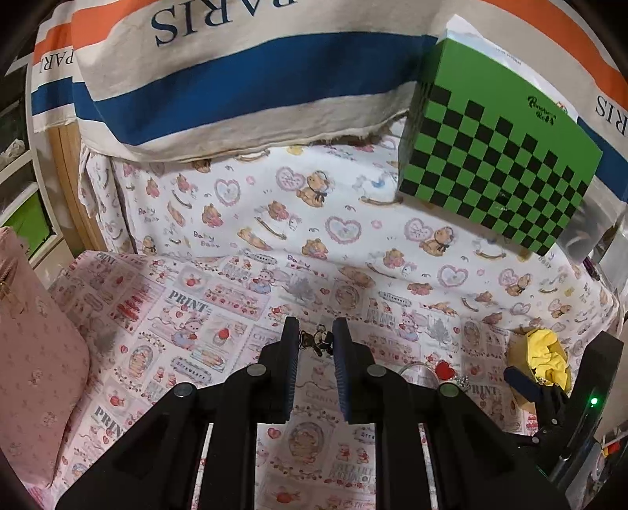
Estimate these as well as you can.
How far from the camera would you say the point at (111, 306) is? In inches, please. about 8.4in
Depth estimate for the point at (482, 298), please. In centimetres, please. about 24.0cm
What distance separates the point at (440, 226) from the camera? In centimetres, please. about 20.4cm
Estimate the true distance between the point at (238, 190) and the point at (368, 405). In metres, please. about 0.233m
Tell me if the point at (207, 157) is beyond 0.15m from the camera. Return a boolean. true
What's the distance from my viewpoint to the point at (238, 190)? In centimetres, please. about 23.9cm
